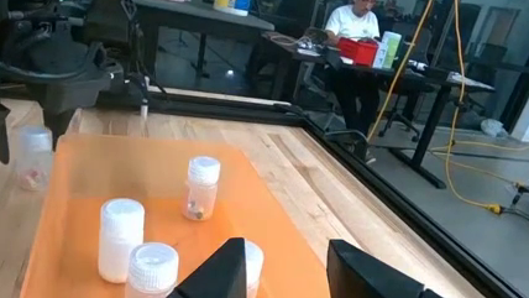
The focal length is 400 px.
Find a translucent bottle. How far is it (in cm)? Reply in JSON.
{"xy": [33, 155], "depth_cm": 39.8}
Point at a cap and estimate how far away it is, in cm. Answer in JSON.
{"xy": [152, 277], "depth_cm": 24.9}
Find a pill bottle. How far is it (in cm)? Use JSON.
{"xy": [121, 215], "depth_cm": 29.5}
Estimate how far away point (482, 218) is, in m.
2.60
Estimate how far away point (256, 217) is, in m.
0.39
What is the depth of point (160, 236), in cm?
38.6
